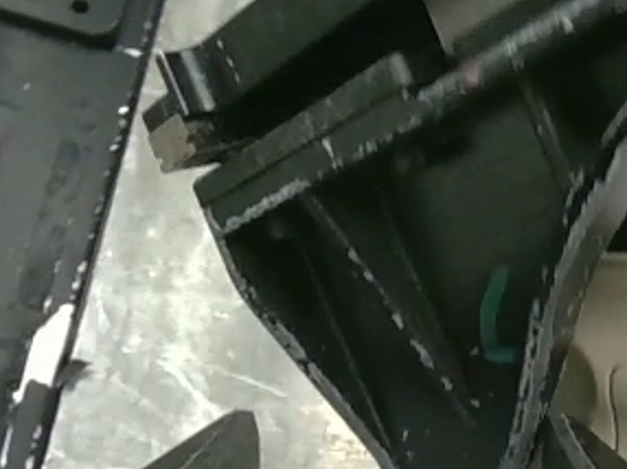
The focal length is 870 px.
**Question:** The spot at (233, 424) is how far from the camera? (in cm)
**Answer:** 14.0 cm.

**Question:** Please identify which of the spot at (156, 318) and the spot at (270, 233) is nearest the camera.
**Answer:** The spot at (270, 233).

**Question:** Depth check: is the spot at (64, 112) in front of the spot at (582, 136) from the camera's point of view? Yes or no?
**Answer:** No.

**Question:** From the camera, how far is the spot at (549, 215)? (in cm)
**Answer:** 12.2 cm.

**Question:** how far apart the spot at (233, 424) and the spot at (603, 136)
(in cm)
**Answer:** 7.4 cm.

**Question:** Guess how far the spot at (603, 136) is from the lens. (in cm)
**Answer:** 10.4 cm.

**Question:** Estimate how far the spot at (64, 112) lies from the spot at (549, 215) in the physical scene. (in cm)
**Answer:** 26.3 cm.

